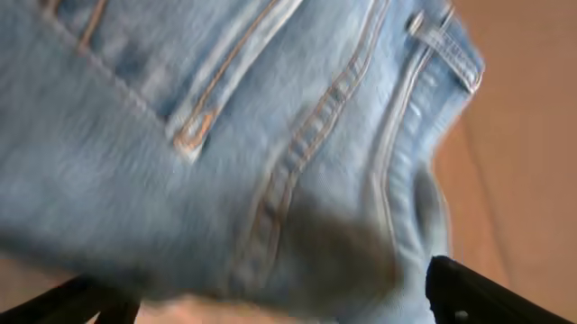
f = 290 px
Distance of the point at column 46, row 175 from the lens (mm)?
~104 millimeters
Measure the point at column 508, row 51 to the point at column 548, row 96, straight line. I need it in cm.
~6.3 centimeters
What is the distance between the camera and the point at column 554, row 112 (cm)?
~29.3 centimeters
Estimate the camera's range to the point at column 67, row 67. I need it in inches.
~4.2 inches
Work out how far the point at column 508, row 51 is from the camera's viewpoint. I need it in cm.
~27.6 centimeters
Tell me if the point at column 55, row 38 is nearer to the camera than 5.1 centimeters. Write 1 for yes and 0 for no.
0
